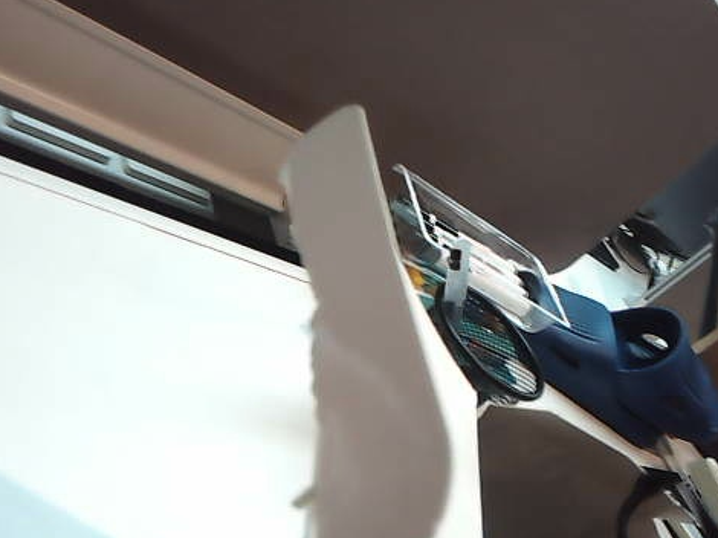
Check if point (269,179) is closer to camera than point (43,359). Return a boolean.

false

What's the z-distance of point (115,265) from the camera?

roughly 402 mm

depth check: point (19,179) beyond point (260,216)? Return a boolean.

false

